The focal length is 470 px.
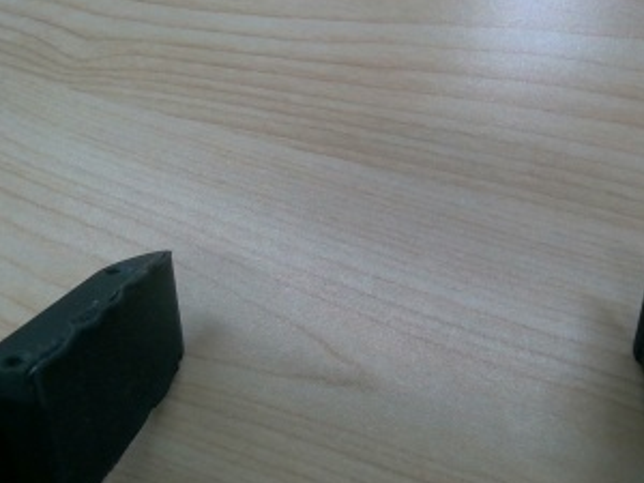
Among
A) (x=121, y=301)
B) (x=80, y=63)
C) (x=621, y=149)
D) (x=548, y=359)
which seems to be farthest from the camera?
(x=80, y=63)

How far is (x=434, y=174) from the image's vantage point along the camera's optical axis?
114 mm

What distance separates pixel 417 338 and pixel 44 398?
65mm

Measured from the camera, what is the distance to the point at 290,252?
108 millimetres

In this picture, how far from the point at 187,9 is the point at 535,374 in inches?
5.60

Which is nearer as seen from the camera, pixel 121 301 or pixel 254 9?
pixel 121 301

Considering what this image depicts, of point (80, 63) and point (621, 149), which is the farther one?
point (80, 63)

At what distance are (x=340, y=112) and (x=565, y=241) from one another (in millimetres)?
66

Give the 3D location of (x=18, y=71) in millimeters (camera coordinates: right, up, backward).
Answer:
(-87, 49, -142)

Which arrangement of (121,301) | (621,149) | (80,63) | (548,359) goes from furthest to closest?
1. (80,63)
2. (621,149)
3. (548,359)
4. (121,301)

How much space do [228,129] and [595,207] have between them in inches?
3.72

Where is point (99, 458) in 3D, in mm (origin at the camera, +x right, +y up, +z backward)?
(-30, -30, -68)

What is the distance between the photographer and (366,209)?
0.365ft

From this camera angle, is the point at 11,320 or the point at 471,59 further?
the point at 471,59

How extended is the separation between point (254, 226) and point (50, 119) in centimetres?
6.8

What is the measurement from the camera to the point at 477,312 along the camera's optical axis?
0.320ft

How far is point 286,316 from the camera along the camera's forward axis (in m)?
0.102

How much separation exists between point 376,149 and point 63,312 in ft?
0.258

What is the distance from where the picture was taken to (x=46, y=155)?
0.127 meters

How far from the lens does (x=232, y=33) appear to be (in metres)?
0.142

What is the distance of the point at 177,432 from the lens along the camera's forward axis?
9.4cm

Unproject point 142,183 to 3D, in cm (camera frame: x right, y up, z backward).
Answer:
(-4.4, 1.4, -12.1)

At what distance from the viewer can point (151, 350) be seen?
7.9 cm
